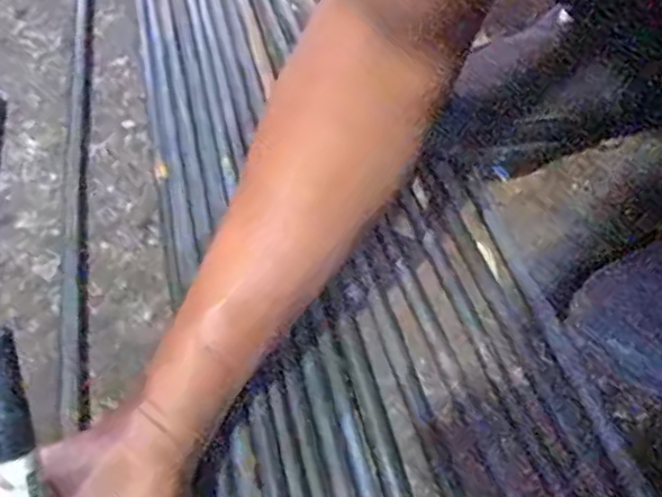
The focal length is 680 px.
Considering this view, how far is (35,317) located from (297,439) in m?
0.172

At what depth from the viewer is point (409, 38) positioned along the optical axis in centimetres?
34.1

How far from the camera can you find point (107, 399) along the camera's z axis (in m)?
0.374

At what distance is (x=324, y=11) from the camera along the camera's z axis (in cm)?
34.2

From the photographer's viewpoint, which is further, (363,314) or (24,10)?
(24,10)

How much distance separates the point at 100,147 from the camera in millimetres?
480

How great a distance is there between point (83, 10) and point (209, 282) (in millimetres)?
359

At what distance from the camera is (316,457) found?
34.3 cm

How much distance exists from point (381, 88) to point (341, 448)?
0.183m

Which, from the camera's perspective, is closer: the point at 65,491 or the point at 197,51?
the point at 65,491

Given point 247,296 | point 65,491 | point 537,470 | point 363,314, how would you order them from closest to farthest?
point 65,491 → point 247,296 → point 537,470 → point 363,314

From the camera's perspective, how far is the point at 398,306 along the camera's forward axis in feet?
1.405

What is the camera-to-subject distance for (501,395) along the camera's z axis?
14.72 inches

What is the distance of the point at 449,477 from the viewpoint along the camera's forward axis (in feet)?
1.153

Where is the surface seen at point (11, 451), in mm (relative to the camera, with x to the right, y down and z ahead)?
(-107, 68, 231)

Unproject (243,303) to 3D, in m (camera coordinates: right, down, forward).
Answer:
(-0.041, 0.025, 0.319)

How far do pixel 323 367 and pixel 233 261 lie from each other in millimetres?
82

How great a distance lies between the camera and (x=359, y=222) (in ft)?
1.142

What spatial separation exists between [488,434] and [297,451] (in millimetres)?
103

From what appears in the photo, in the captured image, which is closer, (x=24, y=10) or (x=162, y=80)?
(x=162, y=80)

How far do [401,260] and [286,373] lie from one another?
10.3 centimetres

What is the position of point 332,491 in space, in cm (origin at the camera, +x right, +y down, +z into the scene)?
(0.1, 11.8, 33.2)

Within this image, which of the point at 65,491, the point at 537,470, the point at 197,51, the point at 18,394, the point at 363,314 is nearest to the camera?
the point at 18,394
